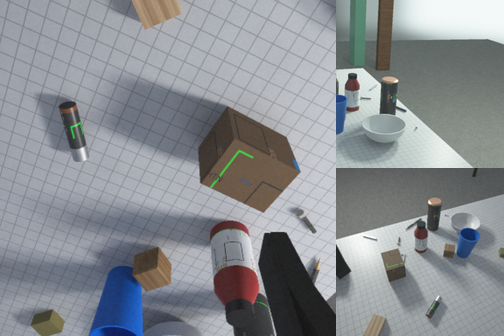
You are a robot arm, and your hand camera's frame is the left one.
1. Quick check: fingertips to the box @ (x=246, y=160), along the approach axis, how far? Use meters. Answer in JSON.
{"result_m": 0.243}
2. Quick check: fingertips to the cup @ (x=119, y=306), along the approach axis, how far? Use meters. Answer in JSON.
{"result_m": 0.248}
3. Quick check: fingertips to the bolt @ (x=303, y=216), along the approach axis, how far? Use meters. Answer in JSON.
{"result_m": 0.299}
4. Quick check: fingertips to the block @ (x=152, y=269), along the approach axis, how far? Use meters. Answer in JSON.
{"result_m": 0.280}
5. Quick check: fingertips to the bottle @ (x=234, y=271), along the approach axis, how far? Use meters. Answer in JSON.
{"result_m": 0.229}
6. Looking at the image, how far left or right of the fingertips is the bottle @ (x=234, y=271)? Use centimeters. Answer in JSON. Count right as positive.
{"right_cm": 9.8}
